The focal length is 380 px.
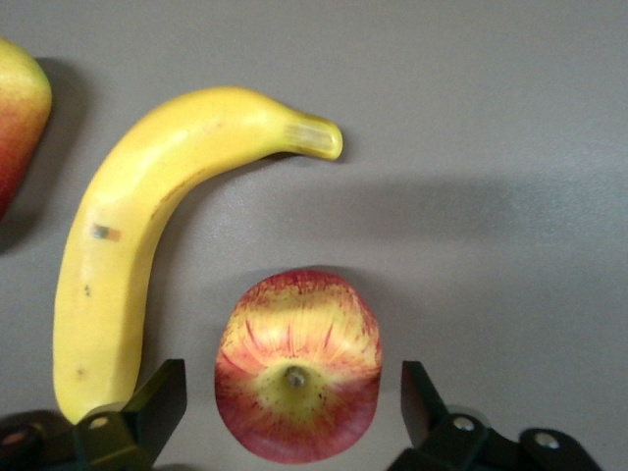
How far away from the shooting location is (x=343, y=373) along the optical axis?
135mm

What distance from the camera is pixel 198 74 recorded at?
193 millimetres

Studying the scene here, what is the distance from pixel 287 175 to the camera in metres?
0.194

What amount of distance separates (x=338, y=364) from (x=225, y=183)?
4.36 inches

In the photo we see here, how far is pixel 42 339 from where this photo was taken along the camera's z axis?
0.684ft

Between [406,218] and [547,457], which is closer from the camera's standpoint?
[547,457]

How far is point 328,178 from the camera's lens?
19.3cm

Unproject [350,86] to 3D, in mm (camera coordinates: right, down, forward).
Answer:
(17, -76, 189)

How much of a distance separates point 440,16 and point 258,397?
0.627ft

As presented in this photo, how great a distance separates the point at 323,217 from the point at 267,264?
3.8 cm

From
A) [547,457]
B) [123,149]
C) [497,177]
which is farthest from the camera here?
[497,177]

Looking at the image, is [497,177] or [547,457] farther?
[497,177]

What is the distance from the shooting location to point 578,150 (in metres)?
0.185

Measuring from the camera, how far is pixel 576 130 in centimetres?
18.4

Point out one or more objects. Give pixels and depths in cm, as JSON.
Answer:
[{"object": "apple", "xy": [297, 369], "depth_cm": 13.9}]

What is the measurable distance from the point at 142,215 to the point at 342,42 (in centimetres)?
12.6

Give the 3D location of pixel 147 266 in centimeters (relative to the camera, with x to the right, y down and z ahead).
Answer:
(-8.2, 1.3, 18.3)

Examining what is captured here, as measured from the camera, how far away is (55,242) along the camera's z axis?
0.204 meters
